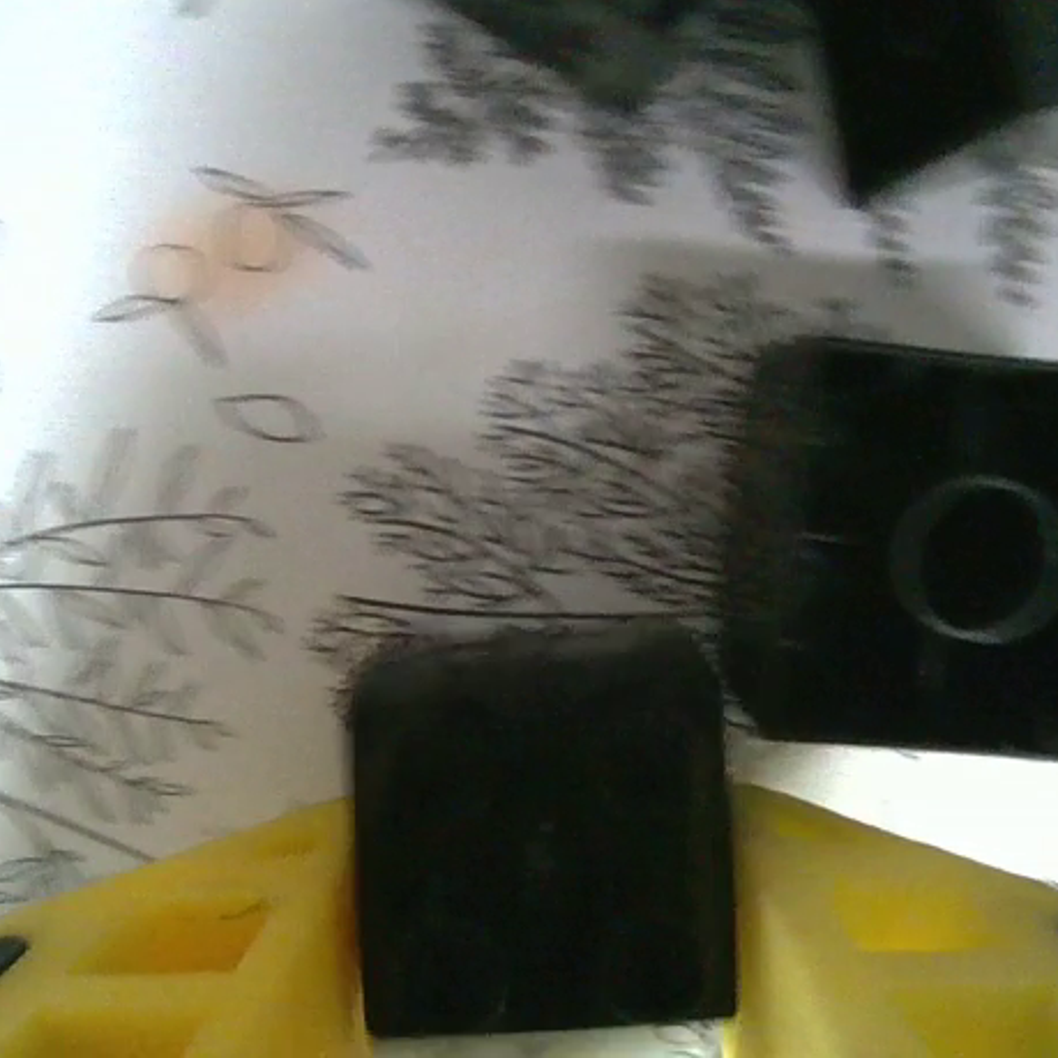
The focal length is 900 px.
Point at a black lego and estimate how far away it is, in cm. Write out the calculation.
Location: (545, 817)
Opposite edges: (354, 836), (732, 816)
Size in the image = sqrt((732 - 354)^2 + (836 - 816)^2) = 379 px
Actual size ≈ 3.2 cm
Depth = focal length * actual size / size in the image = 900 * 3.2 / 379 = 7.6 cm
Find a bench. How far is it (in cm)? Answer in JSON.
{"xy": [61, 413], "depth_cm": 8.9}
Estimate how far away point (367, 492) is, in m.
0.091
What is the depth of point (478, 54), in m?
0.086
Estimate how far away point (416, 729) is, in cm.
7.4
